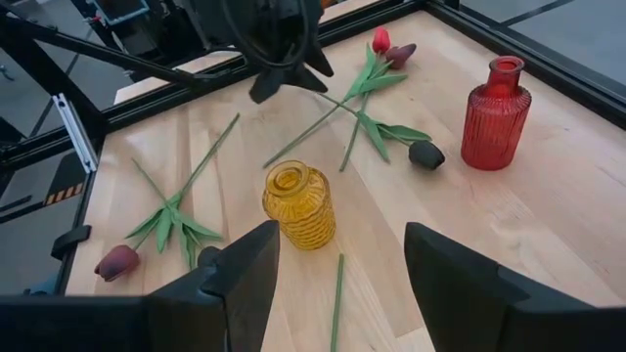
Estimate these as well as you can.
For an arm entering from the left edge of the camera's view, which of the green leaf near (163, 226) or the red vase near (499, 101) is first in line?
the green leaf

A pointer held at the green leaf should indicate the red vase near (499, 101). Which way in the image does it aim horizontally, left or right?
right

